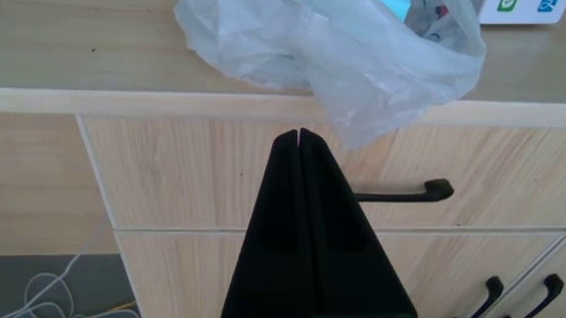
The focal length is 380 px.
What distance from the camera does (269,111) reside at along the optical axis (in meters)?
0.27

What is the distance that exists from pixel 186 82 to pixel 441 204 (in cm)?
26.2

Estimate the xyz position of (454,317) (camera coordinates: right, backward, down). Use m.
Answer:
(0.247, -0.534, 0.228)

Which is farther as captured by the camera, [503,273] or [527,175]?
[503,273]

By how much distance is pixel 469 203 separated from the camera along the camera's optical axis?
36.1cm

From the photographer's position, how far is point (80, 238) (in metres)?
1.18

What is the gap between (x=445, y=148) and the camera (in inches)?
12.22

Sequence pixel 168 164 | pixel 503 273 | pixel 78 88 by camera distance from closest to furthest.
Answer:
pixel 78 88 → pixel 168 164 → pixel 503 273

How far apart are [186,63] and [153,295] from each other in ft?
1.01

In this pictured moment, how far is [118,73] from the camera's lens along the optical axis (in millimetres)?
262

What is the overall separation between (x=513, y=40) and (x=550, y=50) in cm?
3.0

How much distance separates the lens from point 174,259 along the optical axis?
397 millimetres

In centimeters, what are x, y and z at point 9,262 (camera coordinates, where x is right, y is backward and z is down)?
(-89.4, -117.8, 33.9)

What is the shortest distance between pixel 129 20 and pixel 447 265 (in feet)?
1.39

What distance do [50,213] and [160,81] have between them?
1.04 meters

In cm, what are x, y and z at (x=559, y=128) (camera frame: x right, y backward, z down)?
(22.6, -30.3, -2.5)

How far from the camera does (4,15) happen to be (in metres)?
0.29

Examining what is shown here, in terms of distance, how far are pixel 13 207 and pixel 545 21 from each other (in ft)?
4.19

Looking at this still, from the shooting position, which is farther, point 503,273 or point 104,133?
point 503,273

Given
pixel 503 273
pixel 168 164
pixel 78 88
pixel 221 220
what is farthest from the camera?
pixel 503 273

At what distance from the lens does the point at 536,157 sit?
12.77 inches

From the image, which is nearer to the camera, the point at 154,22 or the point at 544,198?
the point at 154,22

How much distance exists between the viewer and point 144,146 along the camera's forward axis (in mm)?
287
